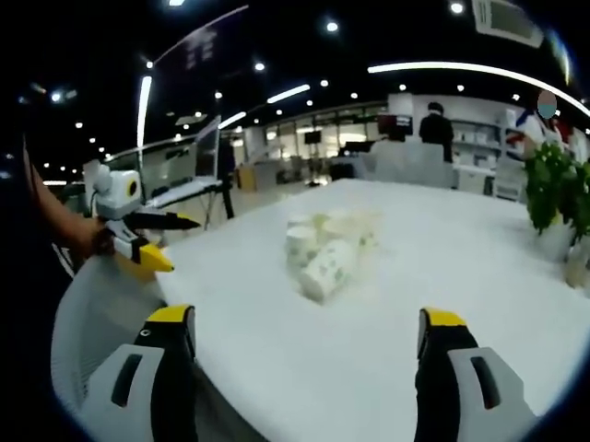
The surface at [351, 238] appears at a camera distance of 32cm.
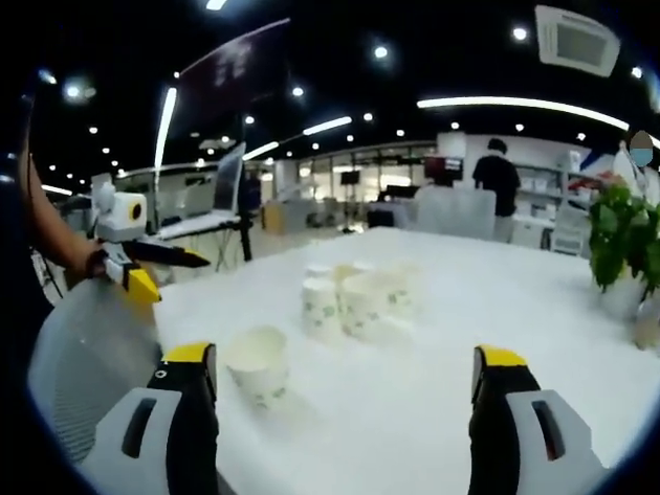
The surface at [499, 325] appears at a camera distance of 28cm.
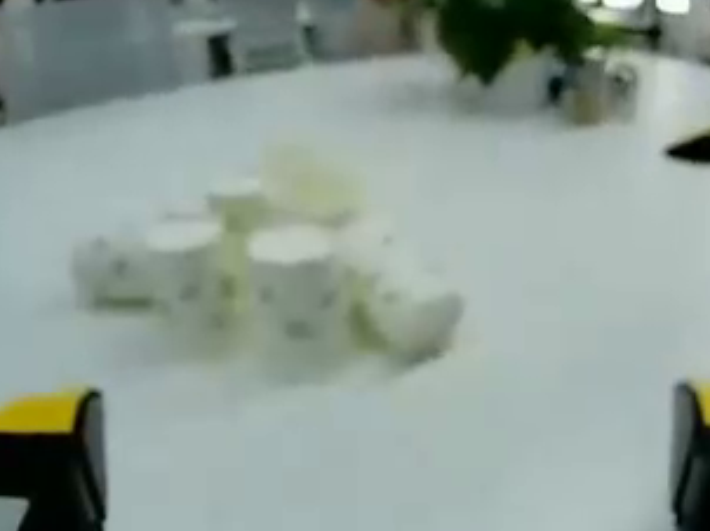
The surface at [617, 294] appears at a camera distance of 37cm.
